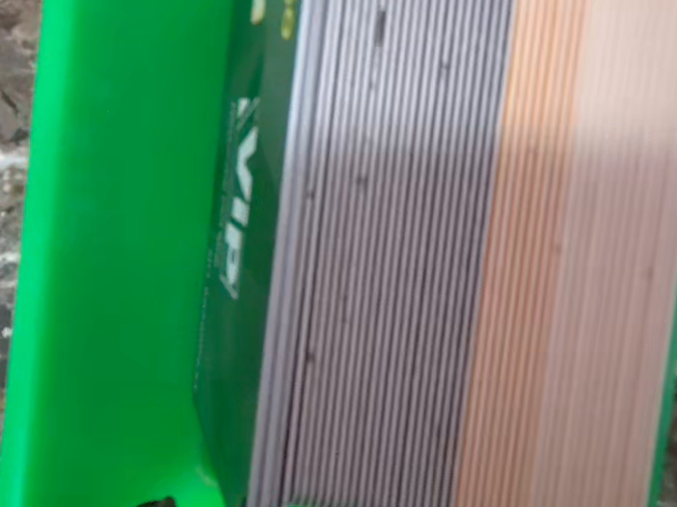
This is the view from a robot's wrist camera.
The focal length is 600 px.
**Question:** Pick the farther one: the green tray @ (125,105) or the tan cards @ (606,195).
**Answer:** the green tray

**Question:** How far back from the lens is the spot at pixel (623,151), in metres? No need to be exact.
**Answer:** 0.07 metres

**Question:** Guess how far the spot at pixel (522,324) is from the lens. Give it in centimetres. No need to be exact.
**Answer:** 7 centimetres

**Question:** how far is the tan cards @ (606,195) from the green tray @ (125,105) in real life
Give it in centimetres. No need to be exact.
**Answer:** 8 centimetres

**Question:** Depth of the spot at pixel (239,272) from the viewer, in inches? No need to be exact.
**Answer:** 4 inches

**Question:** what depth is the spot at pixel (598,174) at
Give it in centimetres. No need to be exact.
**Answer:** 7 centimetres

